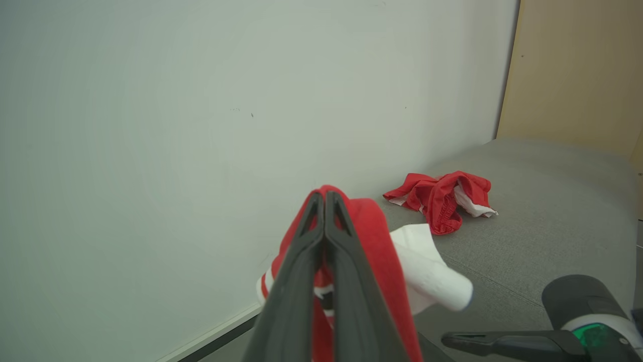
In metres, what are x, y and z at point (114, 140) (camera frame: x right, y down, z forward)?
(-0.363, -0.089, 0.405)

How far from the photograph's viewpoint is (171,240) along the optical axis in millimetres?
506

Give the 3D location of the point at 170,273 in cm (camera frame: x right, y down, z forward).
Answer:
(-33.7, 18.1, 52.3)

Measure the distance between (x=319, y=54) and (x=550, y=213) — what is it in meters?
0.662

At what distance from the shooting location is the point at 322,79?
623 millimetres

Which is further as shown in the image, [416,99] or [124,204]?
[416,99]

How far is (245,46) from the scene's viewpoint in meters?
0.491

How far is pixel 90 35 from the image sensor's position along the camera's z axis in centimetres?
34.7

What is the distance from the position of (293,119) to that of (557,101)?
1.235 metres

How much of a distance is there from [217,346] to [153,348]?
15.3 cm

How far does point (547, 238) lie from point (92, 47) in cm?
88.2

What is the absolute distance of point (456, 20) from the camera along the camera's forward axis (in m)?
0.855

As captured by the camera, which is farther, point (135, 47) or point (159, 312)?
point (159, 312)

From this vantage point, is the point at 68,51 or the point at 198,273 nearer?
the point at 68,51

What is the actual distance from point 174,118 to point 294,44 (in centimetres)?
31.1

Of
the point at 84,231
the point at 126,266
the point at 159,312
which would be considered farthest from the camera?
the point at 159,312

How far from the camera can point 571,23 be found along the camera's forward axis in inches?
34.82

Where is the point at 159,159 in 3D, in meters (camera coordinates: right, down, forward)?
(-0.313, -0.063, 0.454)

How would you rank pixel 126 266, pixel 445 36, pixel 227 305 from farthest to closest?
1. pixel 445 36
2. pixel 227 305
3. pixel 126 266

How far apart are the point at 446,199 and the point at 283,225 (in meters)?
0.419

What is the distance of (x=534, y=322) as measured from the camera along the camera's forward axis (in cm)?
37.7

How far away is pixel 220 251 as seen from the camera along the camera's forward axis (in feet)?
1.913

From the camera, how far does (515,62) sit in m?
1.137
